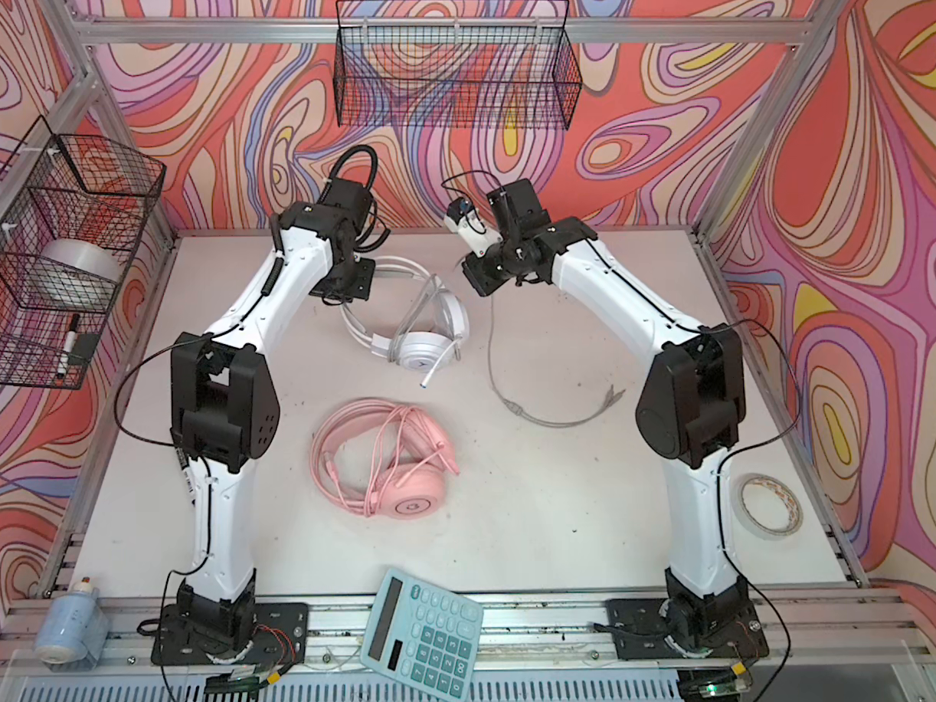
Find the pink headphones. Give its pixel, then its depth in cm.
(423, 460), 77.3 cm
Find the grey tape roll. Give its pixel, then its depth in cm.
(67, 273), 71.4 cm
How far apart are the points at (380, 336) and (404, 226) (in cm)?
46.1
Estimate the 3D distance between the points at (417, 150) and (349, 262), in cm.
45.0
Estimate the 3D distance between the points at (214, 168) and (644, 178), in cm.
90.3
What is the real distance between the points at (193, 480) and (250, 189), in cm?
73.8
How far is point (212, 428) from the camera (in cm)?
55.4
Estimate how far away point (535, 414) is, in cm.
96.1
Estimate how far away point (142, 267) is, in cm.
117.7
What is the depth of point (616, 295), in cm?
61.6
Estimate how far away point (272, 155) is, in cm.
113.9
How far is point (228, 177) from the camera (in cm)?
117.1
